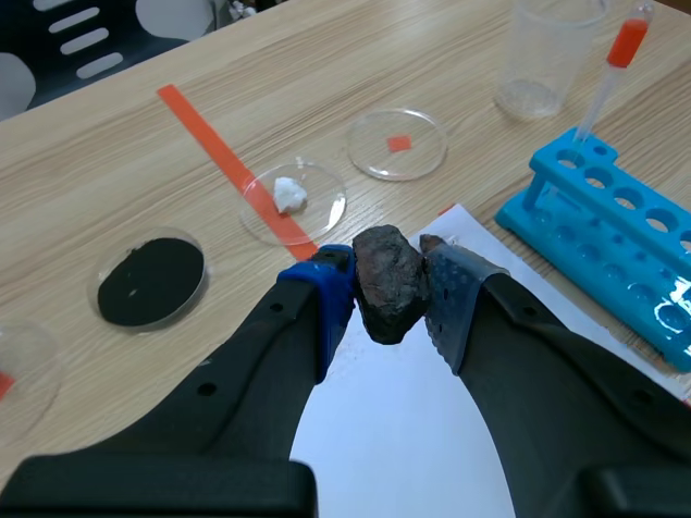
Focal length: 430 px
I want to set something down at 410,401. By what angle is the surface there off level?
0 degrees
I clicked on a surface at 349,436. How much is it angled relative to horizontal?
1 degree
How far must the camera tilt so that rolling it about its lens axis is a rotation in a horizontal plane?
34 degrees
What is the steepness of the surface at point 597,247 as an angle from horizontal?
12 degrees
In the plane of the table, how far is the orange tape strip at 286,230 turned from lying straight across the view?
53 degrees
